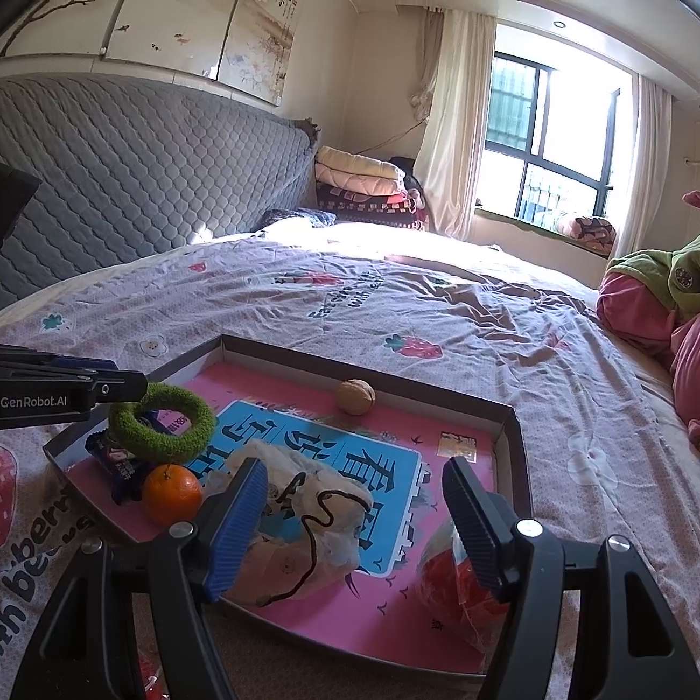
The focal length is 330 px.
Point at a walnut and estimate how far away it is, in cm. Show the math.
Location: (355, 397)
Edge pixels: (335, 397), (376, 397)
Apparent size = 376 - 335 = 41 px
True size ~ 3.6 cm
Depth = focal length * true size / apparent size = 330 * 3.6 / 41 = 29.0 cm
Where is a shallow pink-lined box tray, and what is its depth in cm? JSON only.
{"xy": [513, 441], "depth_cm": 24.0}
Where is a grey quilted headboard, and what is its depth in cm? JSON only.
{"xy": [118, 178], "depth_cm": 56.2}
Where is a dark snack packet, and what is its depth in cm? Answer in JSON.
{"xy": [112, 466], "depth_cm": 16.3}
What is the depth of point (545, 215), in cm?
276.3
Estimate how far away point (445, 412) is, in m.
0.289
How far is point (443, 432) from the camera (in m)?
0.276
